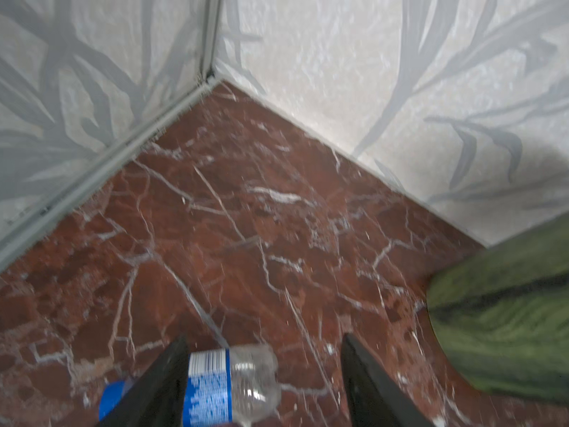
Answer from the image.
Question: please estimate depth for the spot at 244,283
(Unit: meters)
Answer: 0.322 m.

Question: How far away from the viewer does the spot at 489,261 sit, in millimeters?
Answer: 369 mm.

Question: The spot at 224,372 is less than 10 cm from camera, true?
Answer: No.

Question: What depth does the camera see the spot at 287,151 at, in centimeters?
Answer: 47.8 cm.

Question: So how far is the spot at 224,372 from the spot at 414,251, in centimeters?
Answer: 41.1 cm.

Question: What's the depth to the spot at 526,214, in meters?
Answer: 0.548 m.

